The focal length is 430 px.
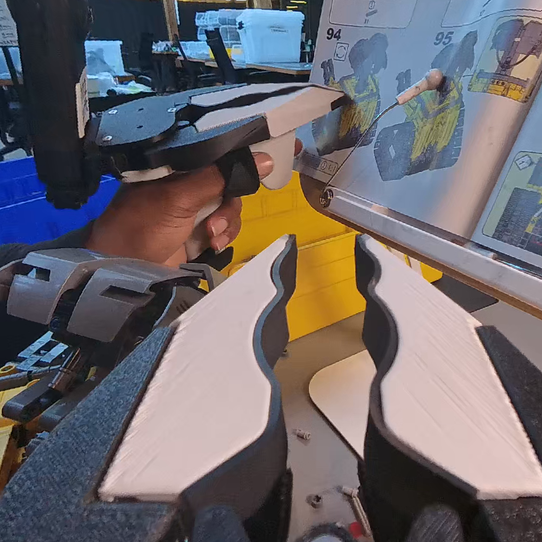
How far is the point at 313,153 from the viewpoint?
1.023 feet

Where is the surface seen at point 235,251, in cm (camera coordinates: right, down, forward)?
(-3.8, -2.6, 55.9)

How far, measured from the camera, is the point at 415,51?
9.65 inches

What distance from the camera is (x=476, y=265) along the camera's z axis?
0.178 m

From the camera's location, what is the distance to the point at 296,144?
0.319 meters

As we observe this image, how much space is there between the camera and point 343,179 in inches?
10.89

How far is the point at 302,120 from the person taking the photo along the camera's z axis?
0.905 ft

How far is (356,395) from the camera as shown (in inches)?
13.26

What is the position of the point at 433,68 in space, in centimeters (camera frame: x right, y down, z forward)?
(9.3, -11.4, 23.1)

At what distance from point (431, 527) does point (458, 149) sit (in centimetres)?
18.4

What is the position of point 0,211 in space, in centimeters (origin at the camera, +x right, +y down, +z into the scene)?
(-27.0, -6.1, 49.0)

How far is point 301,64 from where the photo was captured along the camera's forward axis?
13.081ft

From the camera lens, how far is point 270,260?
12.0cm
